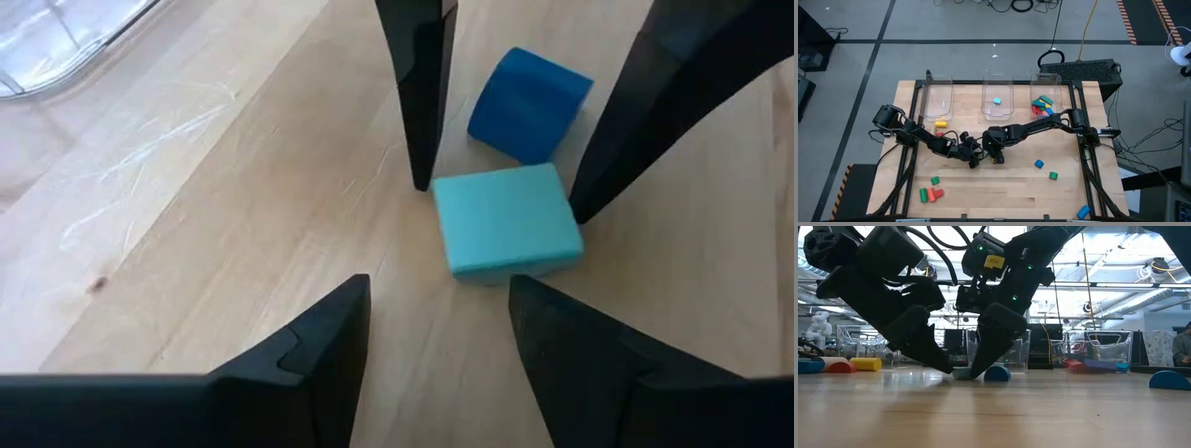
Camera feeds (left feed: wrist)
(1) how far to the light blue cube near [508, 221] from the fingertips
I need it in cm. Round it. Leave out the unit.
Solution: 3
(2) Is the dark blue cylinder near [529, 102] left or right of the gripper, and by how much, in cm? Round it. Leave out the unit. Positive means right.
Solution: 3
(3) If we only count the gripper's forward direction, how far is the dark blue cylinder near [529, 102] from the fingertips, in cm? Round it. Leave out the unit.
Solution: 3
